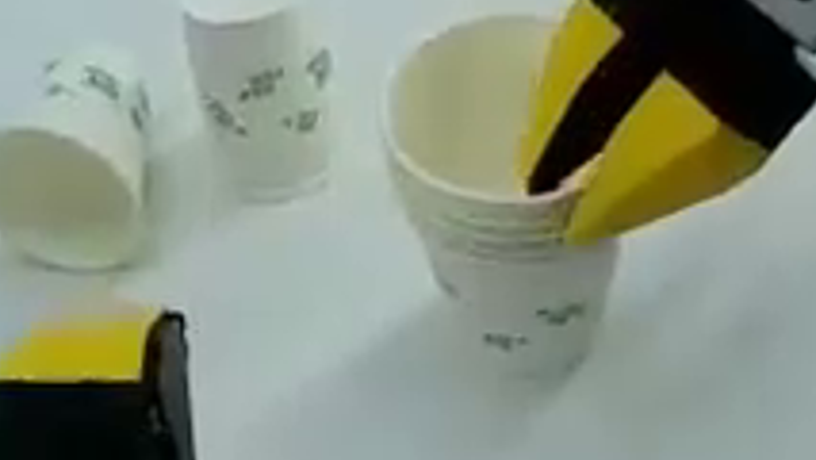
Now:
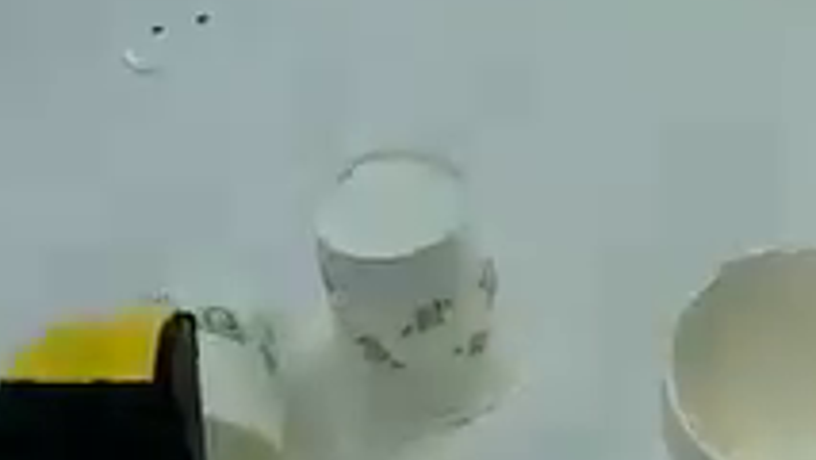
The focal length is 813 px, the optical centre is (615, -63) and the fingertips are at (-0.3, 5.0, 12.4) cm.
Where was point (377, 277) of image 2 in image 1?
[222, 43]
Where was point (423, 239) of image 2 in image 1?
[261, 11]
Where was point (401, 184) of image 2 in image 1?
out of view
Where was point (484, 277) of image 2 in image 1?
[316, 62]
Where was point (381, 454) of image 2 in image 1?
[219, 217]
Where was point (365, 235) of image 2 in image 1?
[218, 8]
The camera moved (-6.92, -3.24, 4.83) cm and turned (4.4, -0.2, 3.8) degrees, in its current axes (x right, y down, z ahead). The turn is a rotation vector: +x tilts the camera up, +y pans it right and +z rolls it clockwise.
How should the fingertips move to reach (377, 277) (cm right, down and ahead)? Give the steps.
Same point in image 1: (222, 43)
Lens distortion: too large to triangulate
Depth by eye ≈ 21.9 cm
Right of the camera ≈ -7.1 cm
Down from the camera ≈ 10.1 cm
Offset = (right, down, depth) - fingertips = (-7.1, 10.1, 21.9) - (-0.3, 5.0, 12.4) = (-6.8, 5.1, 9.5) cm
Between the fingers? no
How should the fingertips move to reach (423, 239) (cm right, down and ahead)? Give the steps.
Same point in image 1: (261, 11)
Lens distortion: too large to triangulate
Depth by eye ≈ 22.5 cm
Right of the camera ≈ -5.7 cm
Down from the camera ≈ 9.0 cm
Offset = (right, down, depth) - fingertips = (-5.7, 9.0, 22.5) - (-0.3, 5.0, 12.4) = (-5.4, 4.0, 10.1) cm
Between the fingers? no
